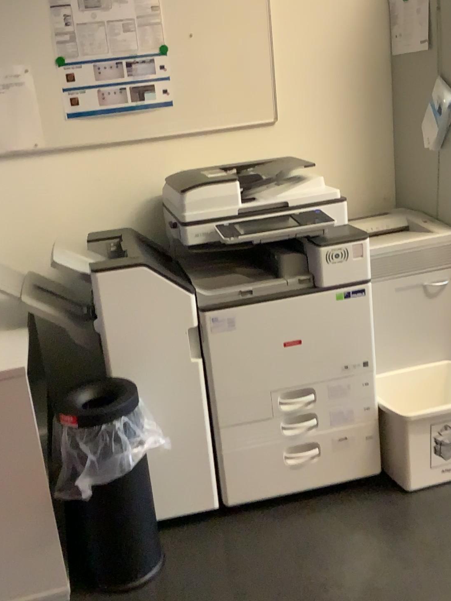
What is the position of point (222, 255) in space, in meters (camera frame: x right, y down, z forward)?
(-0.01, -0.16, 2.38)

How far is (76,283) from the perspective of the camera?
2.17 m

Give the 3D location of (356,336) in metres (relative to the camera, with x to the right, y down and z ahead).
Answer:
(0.44, 0.12, 2.23)

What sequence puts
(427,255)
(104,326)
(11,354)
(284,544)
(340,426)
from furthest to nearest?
1. (427,255)
2. (340,426)
3. (284,544)
4. (104,326)
5. (11,354)

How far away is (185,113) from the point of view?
101 inches

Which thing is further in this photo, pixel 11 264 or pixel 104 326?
pixel 11 264

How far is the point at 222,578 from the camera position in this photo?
2039mm

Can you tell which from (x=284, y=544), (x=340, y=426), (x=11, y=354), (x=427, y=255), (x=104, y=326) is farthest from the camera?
(x=427, y=255)

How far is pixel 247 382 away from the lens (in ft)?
7.15

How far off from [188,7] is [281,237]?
100 centimetres

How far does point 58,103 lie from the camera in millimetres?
2422

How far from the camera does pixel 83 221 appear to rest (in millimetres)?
2583

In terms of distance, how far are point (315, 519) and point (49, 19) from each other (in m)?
1.99

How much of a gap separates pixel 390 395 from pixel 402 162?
0.98 metres

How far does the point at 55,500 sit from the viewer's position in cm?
214

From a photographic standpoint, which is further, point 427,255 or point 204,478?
point 427,255

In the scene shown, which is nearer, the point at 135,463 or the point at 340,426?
the point at 135,463

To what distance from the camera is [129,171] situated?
8.46 feet

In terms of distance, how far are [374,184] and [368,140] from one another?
0.19m

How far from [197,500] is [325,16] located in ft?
6.28

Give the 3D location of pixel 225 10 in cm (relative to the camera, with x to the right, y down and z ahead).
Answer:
(0, -111, 249)

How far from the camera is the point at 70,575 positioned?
2054 millimetres

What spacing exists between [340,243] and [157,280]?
2.03 feet
